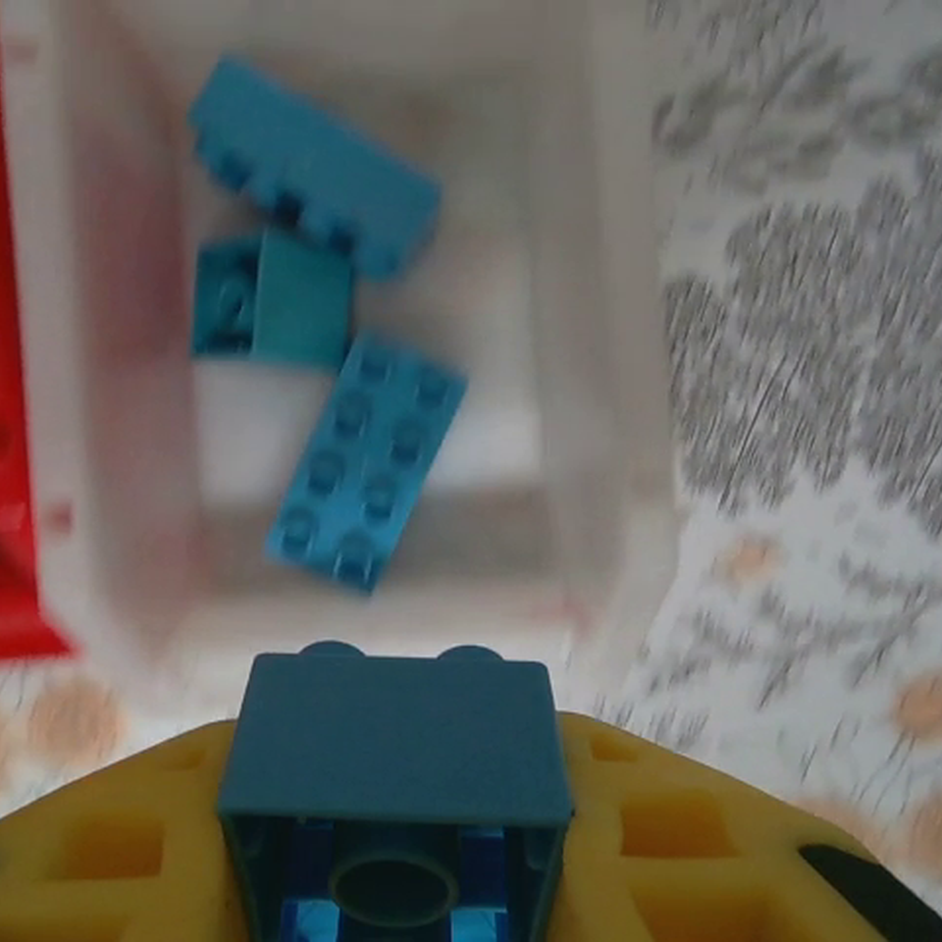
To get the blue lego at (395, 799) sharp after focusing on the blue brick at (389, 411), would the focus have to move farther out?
no
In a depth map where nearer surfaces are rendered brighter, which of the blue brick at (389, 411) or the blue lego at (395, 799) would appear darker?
the blue brick
